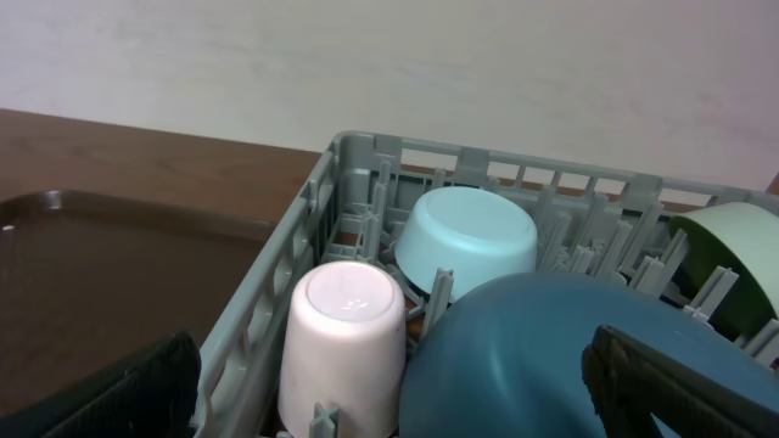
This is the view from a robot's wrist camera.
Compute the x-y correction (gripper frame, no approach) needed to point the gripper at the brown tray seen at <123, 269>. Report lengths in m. 0.230 metres left, 0.112 metres down
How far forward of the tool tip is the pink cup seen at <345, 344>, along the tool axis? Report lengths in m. ~0.067 metres
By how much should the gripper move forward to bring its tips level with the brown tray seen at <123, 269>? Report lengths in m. ~0.218 metres
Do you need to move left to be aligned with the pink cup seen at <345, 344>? Yes
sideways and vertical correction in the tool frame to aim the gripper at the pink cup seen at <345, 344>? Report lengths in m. 0.019 metres left, 0.056 metres down
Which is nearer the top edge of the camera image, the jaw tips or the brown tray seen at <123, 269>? The brown tray seen at <123, 269>
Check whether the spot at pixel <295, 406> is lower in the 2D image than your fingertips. Yes
